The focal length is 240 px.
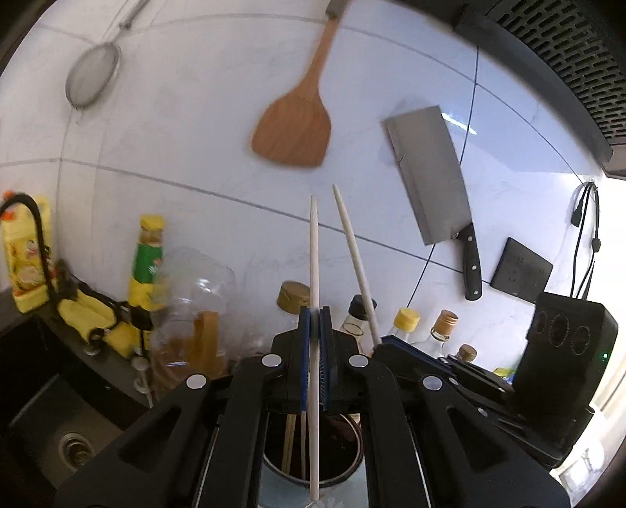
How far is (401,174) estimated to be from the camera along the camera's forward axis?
0.29 m

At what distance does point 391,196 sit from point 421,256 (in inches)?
3.79

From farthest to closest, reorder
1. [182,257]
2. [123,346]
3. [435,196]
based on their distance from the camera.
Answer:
[123,346] > [435,196] > [182,257]

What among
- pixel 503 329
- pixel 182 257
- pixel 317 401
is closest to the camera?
pixel 317 401

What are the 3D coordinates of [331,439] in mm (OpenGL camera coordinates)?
(20, -201, -203)

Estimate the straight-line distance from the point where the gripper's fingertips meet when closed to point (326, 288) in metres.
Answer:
0.21

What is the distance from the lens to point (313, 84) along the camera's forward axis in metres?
0.26

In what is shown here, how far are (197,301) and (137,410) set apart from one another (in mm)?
259

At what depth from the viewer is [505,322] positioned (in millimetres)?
343

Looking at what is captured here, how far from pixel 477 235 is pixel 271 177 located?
1.026ft

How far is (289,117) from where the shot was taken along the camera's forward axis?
269 millimetres

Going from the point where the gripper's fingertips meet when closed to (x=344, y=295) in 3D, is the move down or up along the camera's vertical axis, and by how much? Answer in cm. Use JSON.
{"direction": "down", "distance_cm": 2.4}

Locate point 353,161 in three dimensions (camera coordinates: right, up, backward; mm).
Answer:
(53, 117, -288)

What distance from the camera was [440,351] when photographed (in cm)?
30.8

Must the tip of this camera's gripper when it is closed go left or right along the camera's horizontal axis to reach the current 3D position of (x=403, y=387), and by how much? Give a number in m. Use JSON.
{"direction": "right", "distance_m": 0.031}

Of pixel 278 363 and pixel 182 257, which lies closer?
pixel 278 363

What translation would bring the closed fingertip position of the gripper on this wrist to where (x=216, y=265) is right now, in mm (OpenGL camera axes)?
(-117, 21, -150)

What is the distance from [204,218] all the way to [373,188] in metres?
0.24

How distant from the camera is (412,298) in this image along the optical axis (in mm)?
335

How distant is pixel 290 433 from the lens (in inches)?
7.78

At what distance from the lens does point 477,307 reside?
1.101 feet

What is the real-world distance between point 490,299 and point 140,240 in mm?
560

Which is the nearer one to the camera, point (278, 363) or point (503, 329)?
point (278, 363)

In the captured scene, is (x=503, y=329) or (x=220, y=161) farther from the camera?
(x=503, y=329)

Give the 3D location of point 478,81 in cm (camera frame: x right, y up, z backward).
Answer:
(26.2, 27.3, -23.5)

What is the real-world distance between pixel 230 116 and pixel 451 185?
312 mm

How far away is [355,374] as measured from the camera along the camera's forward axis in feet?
0.24
